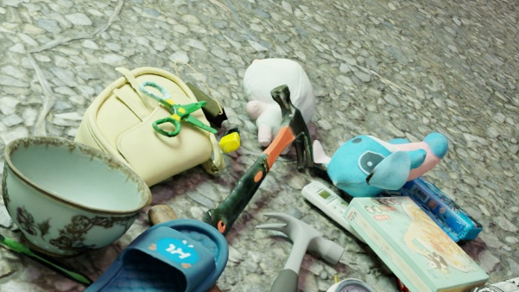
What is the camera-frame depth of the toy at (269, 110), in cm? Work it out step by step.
Edge pixels: (265, 58), (265, 147)
Physical span parallel to the image plane ~ 14.8 cm
Span in pixels = 147 - 58 = 89 px
Focal length ~ 790 px
Distance = focal length * physical span / span in pixels = 790 * 14.8 / 89 = 131.4 cm
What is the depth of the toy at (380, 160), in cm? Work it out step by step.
Edge pixels: (314, 159), (448, 151)
Physical span parallel to the image plane ~ 21.4 cm
Span in pixels = sqrt((448 - 314)**2 + (159 - 151)**2) = 134 px
Distance = focal length * physical span / span in pixels = 790 * 21.4 / 134 = 126.2 cm
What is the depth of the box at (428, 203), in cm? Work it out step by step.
Edge pixels: (401, 187), (478, 234)
Physical span parallel to the image plane ~ 15.3 cm
Span in pixels = sqrt((478 - 401)**2 + (234 - 187)**2) = 90 px
Distance = focal length * physical span / span in pixels = 790 * 15.3 / 90 = 134.3 cm
